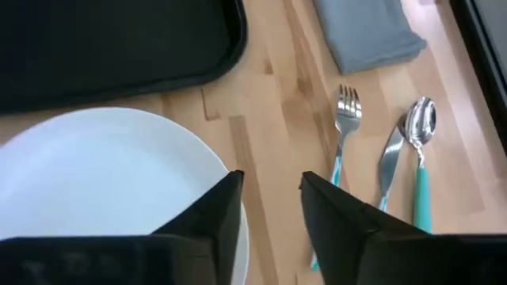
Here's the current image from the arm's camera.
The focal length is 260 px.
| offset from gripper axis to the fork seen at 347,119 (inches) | right 4; down 1 |
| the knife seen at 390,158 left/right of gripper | right |
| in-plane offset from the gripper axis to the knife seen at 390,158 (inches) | right 6; down 3 |
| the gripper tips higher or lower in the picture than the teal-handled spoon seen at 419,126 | lower |
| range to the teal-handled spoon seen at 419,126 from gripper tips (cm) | 28 |
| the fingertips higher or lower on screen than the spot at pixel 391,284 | higher |
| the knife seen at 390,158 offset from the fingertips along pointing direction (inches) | 7 |
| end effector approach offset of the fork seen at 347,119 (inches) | 8 |
